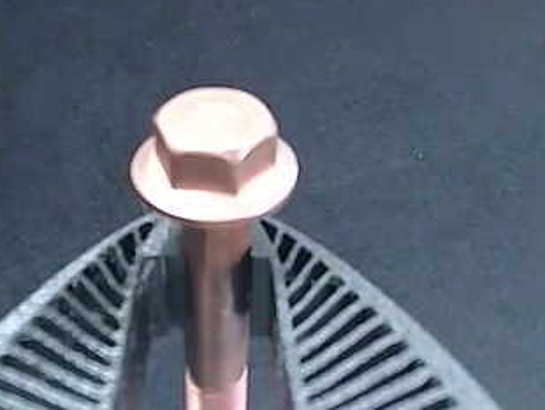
| the spot at (x=498, y=118) z-depth (cm) | 42.1 |
| est. distance the spot at (x=255, y=236) to the coppery hex-head bolt at (x=213, y=153) (cm) | 2.2 |
| lens-to-coppery hex-head bolt at (x=213, y=153) distance (cm) | 10.4 |
| distance between the spot at (x=505, y=141) and the spot at (x=301, y=124) (cm) | 11.9 |
| camera depth of the spot at (x=505, y=141) (cm) | 41.6 |
| larger camera distance the spot at (x=301, y=124) or the spot at (x=255, y=236) | spot at (x=301, y=124) |
| the spot at (x=507, y=109) observed depth (cm) | 42.6 |
| farther one between the spot at (x=178, y=277) and the spot at (x=74, y=43) | spot at (x=74, y=43) |
